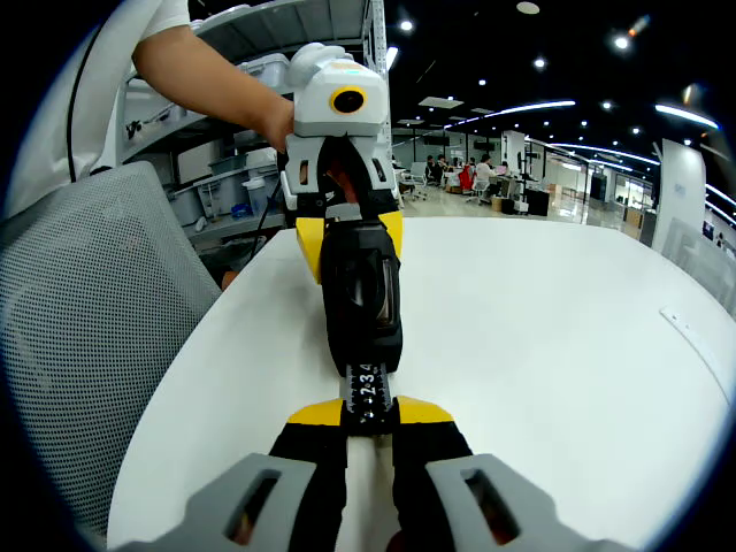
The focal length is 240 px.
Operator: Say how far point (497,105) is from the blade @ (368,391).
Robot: 6.204 m
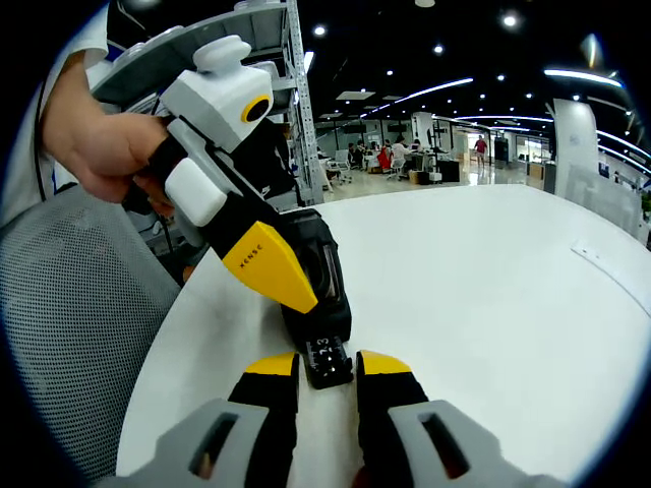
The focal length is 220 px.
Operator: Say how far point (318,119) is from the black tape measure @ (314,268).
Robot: 6.458 m
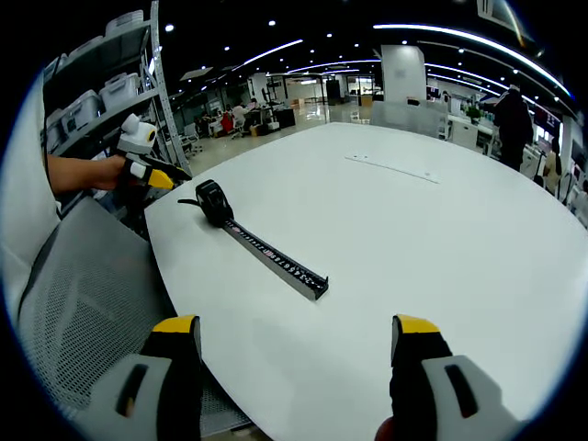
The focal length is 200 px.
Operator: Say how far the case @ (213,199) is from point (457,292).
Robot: 0.432 m
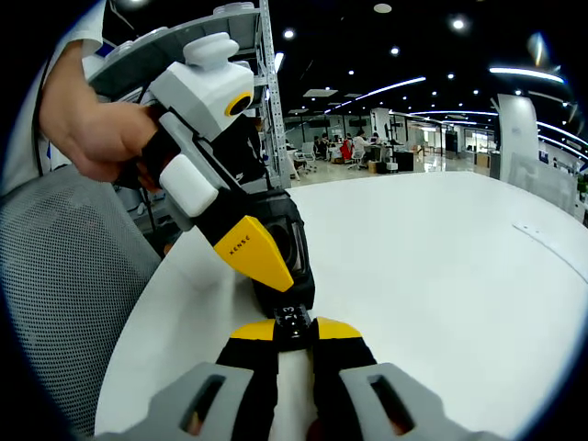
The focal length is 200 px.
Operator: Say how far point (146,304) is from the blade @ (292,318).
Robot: 0.167 m
